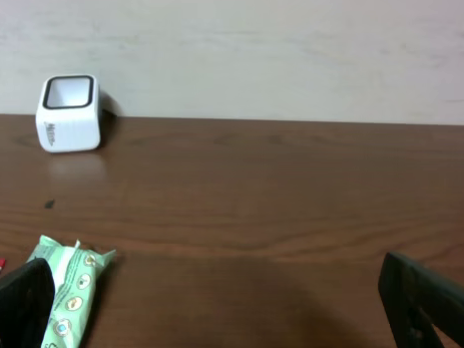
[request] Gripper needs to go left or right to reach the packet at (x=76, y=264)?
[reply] left
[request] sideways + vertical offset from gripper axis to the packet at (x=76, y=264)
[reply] left by 11.0 cm and down by 11.1 cm
